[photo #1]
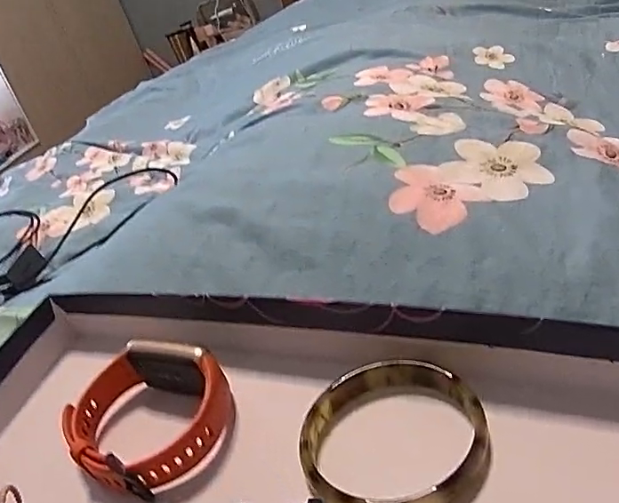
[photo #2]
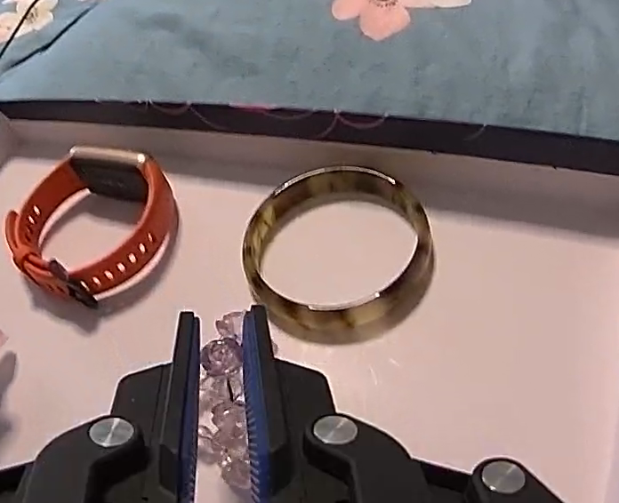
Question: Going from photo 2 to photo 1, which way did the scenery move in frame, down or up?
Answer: Down.

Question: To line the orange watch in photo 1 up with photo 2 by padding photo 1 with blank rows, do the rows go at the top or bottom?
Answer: Bottom.

